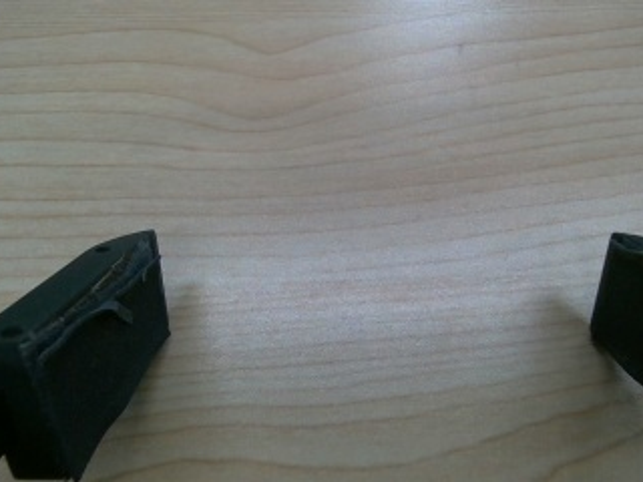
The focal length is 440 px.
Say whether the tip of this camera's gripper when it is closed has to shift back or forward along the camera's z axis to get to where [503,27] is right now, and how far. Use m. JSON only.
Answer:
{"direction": "forward", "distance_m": 0.022}

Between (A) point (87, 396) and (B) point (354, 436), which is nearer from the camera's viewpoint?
(A) point (87, 396)

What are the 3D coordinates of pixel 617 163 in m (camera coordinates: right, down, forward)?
(0.078, -0.020, 0.111)

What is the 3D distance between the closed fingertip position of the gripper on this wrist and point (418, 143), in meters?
0.032

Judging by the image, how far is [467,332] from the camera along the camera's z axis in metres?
0.095

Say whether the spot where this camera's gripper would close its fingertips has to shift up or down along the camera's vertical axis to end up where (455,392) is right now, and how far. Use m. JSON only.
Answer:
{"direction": "down", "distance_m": 0.030}

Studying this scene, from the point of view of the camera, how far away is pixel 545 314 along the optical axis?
0.316 ft

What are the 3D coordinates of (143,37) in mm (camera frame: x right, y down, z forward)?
(-55, -64, 137)

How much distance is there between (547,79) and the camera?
12.4 centimetres

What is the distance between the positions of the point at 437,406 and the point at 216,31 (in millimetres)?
125

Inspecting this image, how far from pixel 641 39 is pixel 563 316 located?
9.5cm

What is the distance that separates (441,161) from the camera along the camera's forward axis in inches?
4.48

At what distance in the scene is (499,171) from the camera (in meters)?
0.112

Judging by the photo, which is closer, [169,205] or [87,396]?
[87,396]

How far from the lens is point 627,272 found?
7.3 cm

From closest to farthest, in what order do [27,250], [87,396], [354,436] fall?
[87,396]
[354,436]
[27,250]

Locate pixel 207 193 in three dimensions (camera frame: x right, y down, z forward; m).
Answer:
(-0.029, -0.012, 0.113)

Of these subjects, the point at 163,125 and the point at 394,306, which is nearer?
the point at 394,306

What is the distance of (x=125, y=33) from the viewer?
138 millimetres

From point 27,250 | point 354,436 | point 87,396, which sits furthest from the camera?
point 27,250

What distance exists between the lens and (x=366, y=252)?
0.104 meters

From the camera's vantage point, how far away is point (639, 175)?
0.359 feet

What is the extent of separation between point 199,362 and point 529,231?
0.083 m

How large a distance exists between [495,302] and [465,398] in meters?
0.023

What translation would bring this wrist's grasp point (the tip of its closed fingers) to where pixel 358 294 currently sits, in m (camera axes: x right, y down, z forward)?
(-0.004, 0.010, -0.011)

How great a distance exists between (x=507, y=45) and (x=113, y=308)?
12.8cm
